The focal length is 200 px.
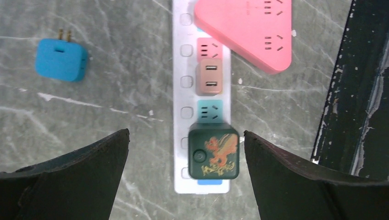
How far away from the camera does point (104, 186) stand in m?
0.109

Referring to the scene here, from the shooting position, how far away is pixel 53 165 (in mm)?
81

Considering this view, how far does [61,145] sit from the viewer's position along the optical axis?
305mm

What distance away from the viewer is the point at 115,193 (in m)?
0.126

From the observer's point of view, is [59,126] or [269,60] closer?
[269,60]

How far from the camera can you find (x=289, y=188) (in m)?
0.078

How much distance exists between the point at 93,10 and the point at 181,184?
0.287m

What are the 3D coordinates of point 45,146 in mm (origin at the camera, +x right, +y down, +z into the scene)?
(-231, 55, 306)

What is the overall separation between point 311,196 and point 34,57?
383 millimetres

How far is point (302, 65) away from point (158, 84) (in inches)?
8.64

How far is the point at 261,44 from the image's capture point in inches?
9.30

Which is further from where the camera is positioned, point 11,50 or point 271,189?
point 11,50

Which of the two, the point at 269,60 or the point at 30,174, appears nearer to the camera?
the point at 30,174

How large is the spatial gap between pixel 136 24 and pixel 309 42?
0.262 metres

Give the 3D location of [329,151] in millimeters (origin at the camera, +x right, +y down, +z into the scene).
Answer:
(209, 63, 301)

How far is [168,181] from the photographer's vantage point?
1.007ft

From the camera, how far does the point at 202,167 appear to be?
215 millimetres
